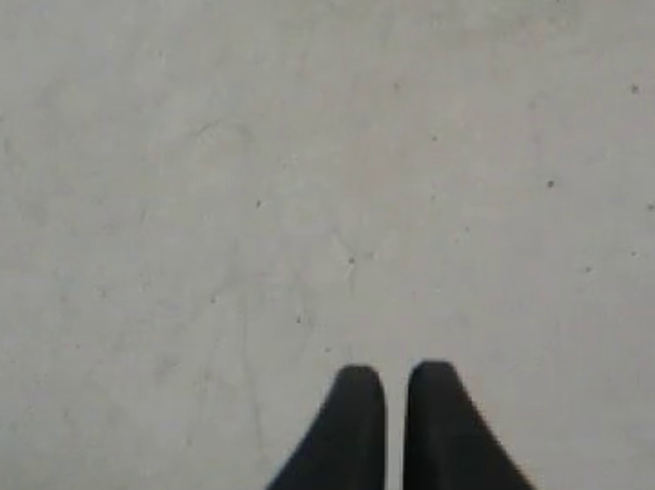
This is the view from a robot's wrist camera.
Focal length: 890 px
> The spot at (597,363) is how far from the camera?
Close to 0.207 m.
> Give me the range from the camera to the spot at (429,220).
Looks like 0.251 m.
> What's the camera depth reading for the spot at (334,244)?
The spot at (334,244) sits about 0.275 m away.
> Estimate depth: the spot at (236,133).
About 0.319 m.
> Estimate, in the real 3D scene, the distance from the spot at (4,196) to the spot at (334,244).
It comes to 0.215 m.
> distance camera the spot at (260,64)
I'd say 0.318 m.
